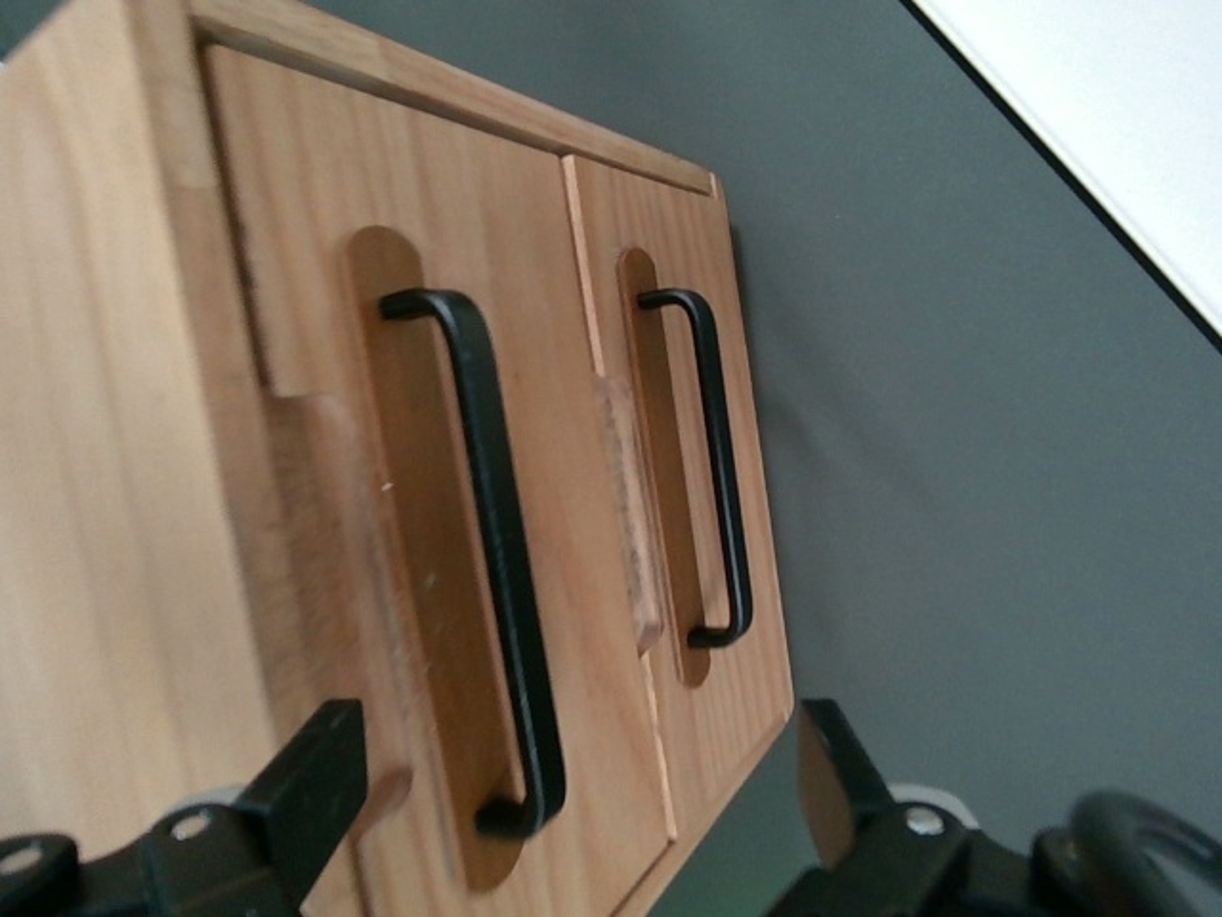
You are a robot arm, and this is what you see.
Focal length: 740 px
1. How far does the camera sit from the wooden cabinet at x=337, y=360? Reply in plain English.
Maybe 7.7 inches.
